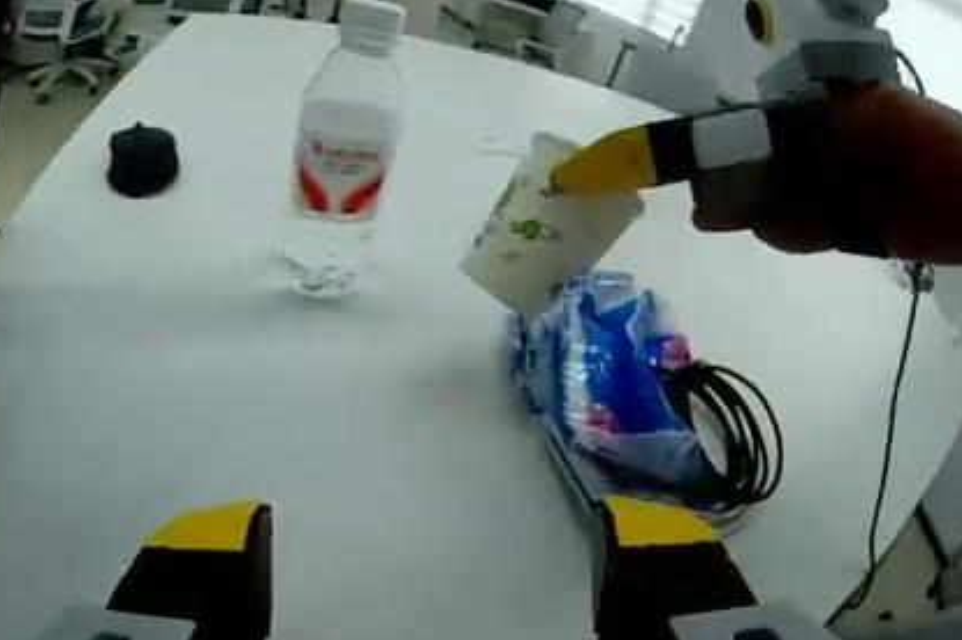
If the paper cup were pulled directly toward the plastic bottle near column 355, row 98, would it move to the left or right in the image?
left
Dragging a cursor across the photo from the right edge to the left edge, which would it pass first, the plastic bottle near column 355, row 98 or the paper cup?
the paper cup
